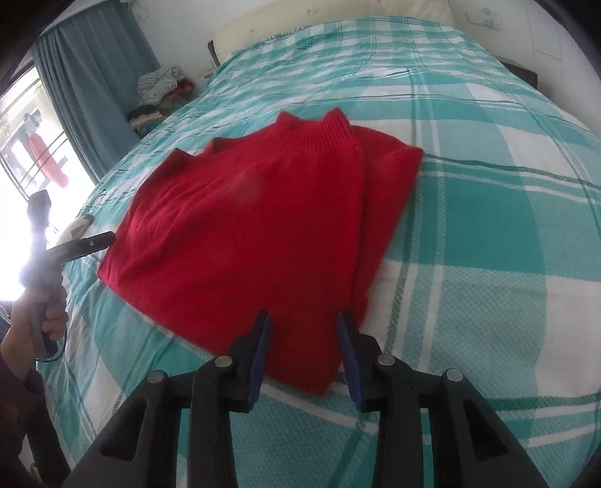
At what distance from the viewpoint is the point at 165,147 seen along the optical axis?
49.9 centimetres

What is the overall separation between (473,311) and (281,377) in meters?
0.102

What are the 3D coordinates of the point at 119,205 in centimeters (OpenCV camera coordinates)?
(-40.1, -11.7, 37.8)

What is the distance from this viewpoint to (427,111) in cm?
18.9

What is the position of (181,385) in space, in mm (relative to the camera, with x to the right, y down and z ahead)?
(-44, 46, 66)

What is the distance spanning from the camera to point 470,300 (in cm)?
9.3

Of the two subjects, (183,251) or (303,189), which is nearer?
(303,189)

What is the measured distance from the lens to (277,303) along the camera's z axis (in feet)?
0.398

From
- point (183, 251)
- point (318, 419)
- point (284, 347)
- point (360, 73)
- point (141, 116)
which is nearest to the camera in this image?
point (318, 419)

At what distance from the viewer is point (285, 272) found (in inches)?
4.98

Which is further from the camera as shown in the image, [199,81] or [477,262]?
[199,81]

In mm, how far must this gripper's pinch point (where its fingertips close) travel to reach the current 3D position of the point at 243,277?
45

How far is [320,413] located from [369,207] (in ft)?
0.368

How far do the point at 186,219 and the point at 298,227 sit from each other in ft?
0.349

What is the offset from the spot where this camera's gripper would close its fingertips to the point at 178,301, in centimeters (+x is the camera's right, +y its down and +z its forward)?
(-8.8, -0.6, 1.5)

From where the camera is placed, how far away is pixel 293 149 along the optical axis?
0.610 ft

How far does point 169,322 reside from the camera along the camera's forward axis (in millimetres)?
141

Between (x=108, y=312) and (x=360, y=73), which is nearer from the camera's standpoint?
(x=108, y=312)

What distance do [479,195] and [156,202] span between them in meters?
0.323

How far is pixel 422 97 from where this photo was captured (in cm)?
21.5

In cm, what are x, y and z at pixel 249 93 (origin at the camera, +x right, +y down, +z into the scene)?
(-17.1, -52.9, 59.0)

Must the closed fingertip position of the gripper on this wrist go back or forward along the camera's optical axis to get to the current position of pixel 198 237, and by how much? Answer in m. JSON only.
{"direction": "forward", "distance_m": 0.038}

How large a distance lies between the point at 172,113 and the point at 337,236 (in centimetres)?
232.6

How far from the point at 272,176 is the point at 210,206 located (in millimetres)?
54

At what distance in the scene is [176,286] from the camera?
0.497 feet

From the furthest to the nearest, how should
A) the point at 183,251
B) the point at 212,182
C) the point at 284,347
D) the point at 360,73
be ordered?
the point at 360,73 → the point at 212,182 → the point at 183,251 → the point at 284,347

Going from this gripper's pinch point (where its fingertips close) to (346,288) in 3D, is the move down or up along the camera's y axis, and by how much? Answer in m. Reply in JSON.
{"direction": "up", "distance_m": 0.022}
